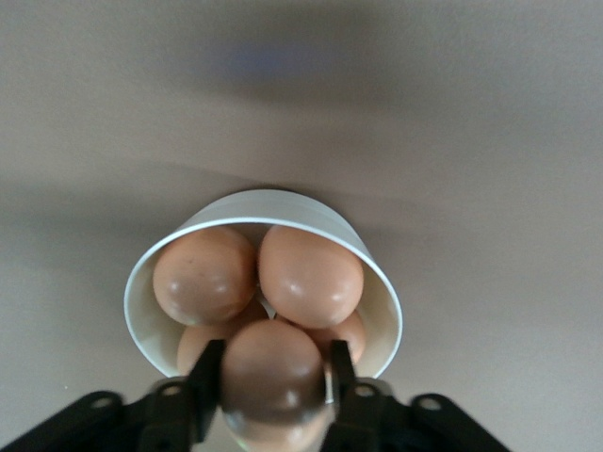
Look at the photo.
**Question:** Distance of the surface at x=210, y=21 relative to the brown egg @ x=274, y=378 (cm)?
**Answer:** 13.1

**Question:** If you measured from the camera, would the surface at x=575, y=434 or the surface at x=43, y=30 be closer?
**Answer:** surface at x=43, y=30

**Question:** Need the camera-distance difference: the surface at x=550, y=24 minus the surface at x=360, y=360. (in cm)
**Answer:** -4.3

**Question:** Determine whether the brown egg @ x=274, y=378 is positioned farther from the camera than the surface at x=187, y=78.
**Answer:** no

